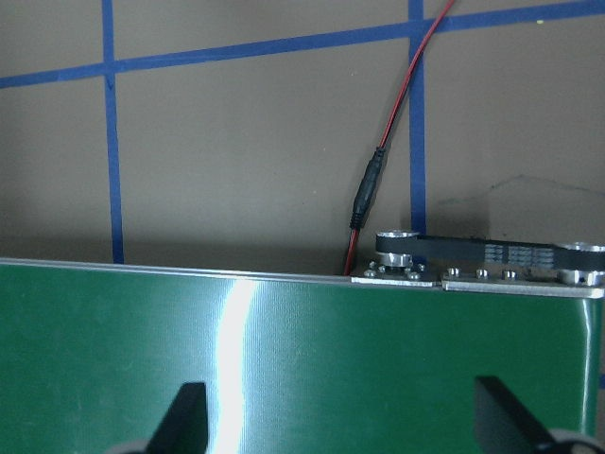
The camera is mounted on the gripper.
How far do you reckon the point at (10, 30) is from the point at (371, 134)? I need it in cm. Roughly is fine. 33 cm.
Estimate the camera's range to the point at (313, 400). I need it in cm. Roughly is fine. 26 cm.
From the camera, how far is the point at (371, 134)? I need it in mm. 305 mm.
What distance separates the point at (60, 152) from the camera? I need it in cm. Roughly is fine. 37 cm.
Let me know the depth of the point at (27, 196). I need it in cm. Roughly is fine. 38 cm.
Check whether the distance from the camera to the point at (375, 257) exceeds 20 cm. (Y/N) Y.
